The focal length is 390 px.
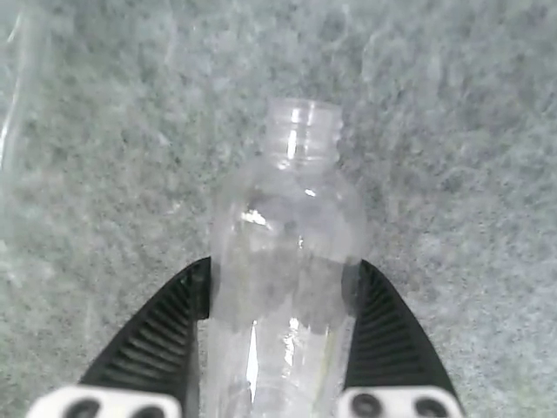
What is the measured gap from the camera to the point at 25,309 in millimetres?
149

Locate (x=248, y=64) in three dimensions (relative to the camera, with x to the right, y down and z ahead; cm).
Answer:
(-1.1, -4.1, 11.2)

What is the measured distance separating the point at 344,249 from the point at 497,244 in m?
0.053

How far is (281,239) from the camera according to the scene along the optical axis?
12.3 cm

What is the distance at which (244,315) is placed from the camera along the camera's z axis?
13.4 cm

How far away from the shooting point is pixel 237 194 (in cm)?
12.2

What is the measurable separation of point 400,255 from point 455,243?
0.72 inches

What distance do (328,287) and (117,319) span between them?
8.2cm

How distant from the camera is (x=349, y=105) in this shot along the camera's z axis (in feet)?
0.377

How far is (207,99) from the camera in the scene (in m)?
0.116

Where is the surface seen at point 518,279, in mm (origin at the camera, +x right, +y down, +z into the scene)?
(81, 24, 138)

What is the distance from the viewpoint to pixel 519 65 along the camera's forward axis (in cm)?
10.9

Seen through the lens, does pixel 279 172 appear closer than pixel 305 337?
Yes

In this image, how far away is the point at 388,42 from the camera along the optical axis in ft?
0.352

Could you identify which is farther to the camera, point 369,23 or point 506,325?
point 506,325

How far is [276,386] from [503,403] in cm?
9.7

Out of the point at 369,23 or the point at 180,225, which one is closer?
the point at 369,23

